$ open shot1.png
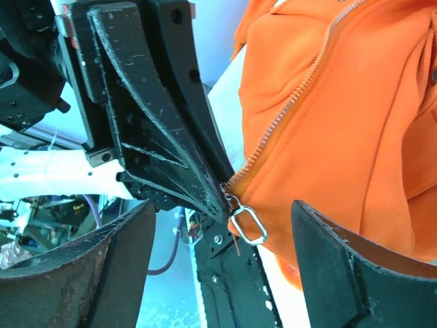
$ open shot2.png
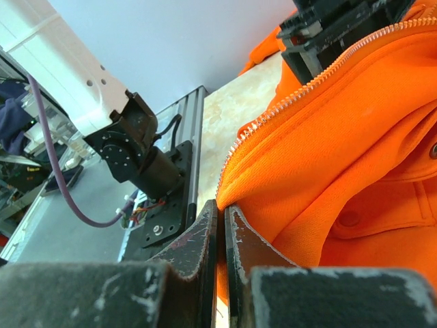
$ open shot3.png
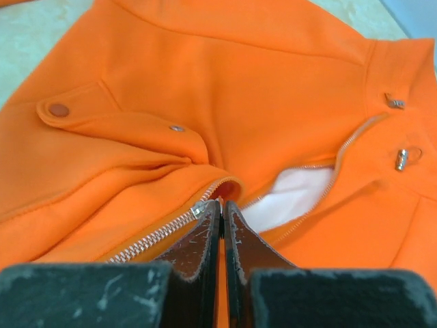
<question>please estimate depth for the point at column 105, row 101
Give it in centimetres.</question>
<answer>approx. 29 centimeters</answer>
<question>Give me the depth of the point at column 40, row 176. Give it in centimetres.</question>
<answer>approx. 21 centimeters</answer>
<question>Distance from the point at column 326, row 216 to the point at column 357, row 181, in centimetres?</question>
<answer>approx. 5 centimeters</answer>
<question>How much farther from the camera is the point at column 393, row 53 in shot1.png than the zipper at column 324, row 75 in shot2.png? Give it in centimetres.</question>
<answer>4 centimeters</answer>
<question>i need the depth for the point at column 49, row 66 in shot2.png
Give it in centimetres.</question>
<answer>approx. 31 centimeters</answer>
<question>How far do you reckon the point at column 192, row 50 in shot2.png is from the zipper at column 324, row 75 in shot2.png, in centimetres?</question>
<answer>approx. 55 centimeters</answer>
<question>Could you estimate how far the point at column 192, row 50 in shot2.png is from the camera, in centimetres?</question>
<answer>approx. 63 centimeters</answer>
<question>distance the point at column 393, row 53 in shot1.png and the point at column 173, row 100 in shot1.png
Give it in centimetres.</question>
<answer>approx. 14 centimeters</answer>
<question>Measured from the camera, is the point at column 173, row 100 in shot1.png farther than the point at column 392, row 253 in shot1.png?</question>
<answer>yes</answer>
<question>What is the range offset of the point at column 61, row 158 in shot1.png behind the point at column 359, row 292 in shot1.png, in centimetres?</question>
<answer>approx. 34 centimeters</answer>
